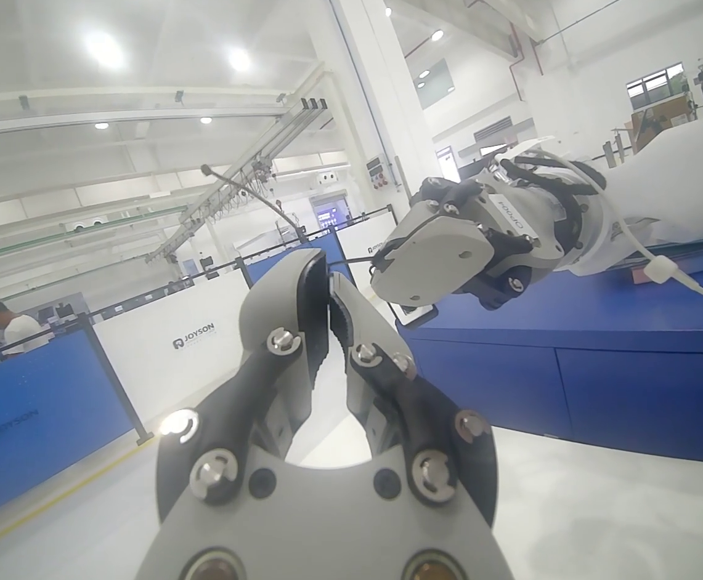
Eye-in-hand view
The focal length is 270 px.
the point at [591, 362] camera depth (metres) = 0.42
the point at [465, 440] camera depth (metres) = 0.07
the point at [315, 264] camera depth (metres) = 0.11
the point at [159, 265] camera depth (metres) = 4.03
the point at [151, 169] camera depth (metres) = 3.66
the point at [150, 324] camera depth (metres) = 2.06
